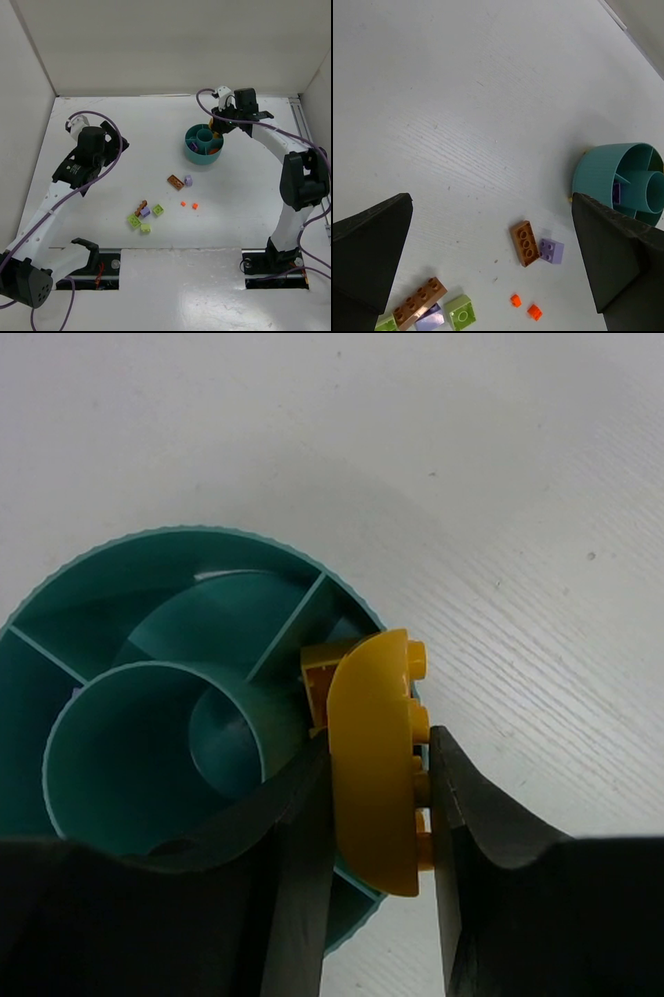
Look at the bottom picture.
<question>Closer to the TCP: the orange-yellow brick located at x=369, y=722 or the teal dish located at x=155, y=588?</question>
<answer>The orange-yellow brick</answer>
